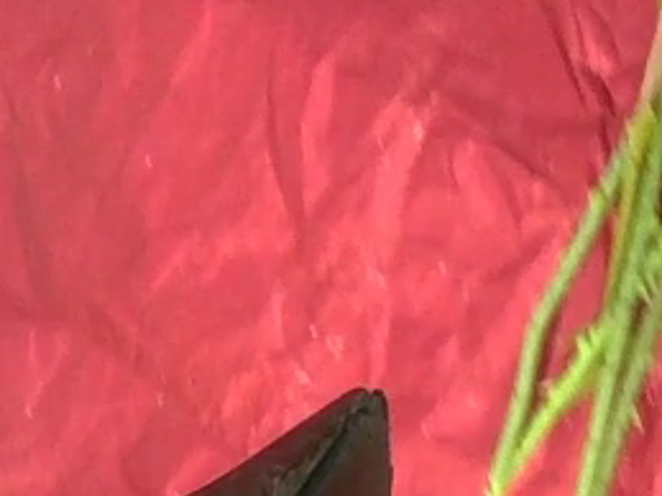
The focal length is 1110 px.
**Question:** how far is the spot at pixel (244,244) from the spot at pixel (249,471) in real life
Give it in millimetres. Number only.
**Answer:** 260

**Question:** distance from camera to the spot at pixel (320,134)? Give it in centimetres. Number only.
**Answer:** 35.2

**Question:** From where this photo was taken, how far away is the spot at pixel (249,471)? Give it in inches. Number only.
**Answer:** 4.5

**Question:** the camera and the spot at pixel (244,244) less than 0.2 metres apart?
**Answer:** No

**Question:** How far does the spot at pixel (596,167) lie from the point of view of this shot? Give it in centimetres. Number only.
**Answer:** 30.8

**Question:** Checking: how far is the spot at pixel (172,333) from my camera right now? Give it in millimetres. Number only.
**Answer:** 394

